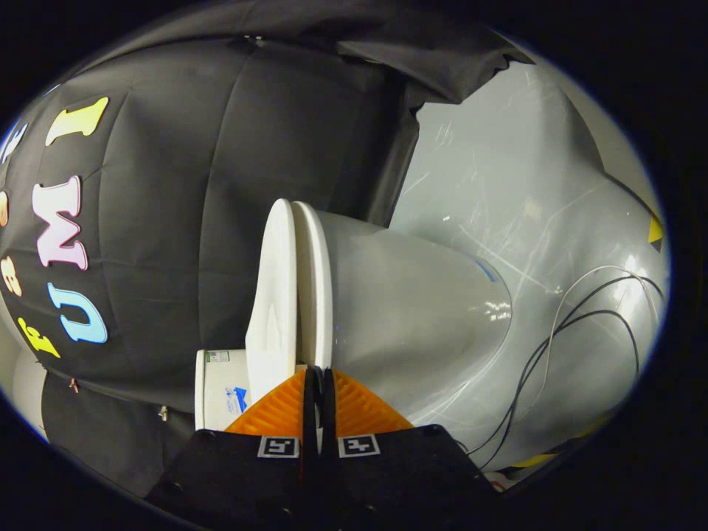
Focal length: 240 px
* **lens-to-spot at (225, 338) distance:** 31.4 inches
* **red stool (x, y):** can't see any red stool
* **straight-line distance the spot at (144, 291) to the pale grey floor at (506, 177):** 42.3 inches
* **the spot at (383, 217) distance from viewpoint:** 29.4 inches
